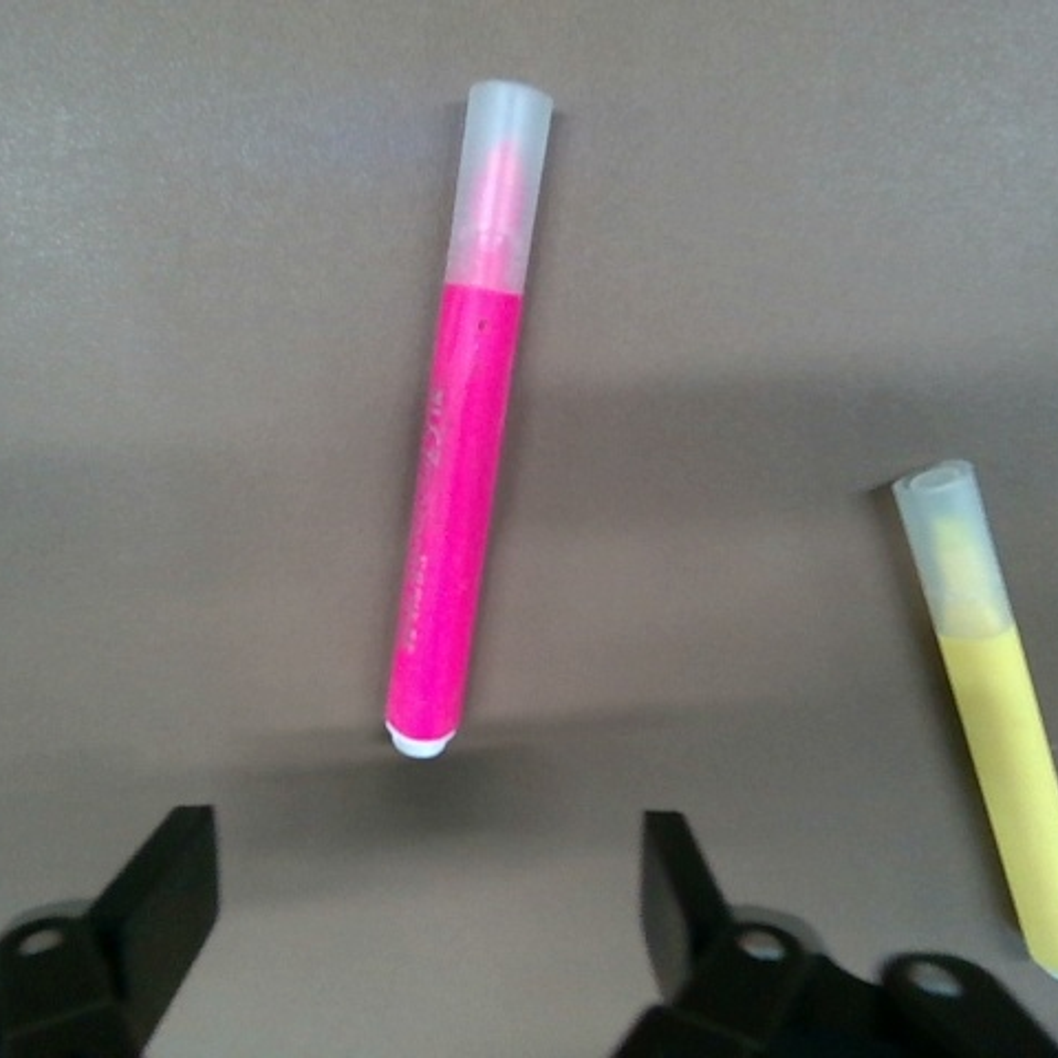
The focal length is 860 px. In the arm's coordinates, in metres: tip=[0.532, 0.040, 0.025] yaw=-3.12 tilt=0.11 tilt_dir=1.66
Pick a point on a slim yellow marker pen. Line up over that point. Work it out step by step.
Slim yellow marker pen: pixel (999, 715)
Where the gripper would land: (442, 765)
Error right in the image ≈ 0.121 m
Error up in the image ≈ 0.014 m
Image right, in the arm's axes = (cos(yaw), sin(yaw)) = (cos(-3.12), sin(-3.12)) = (-1.000, -0.022)
Image up, in the arm's axes = (-sin(yaw), cos(yaw)) = (0.022, -1.000)
Move = error right · image right + error up · image up = 0.121 · (-1.000, -0.022) + 0.014 · (0.022, -1.000) = (-0.121, -0.017) m
New position = tip + move = (0.532, 0.040) + (-0.121, -0.017) = (0.411, 0.023) m
Distance to move = √((-0.121)² + (-0.017)²) = 0.122 m
Already lined up (within 0.02 m)? 0.122 ≥ 0.02, so no
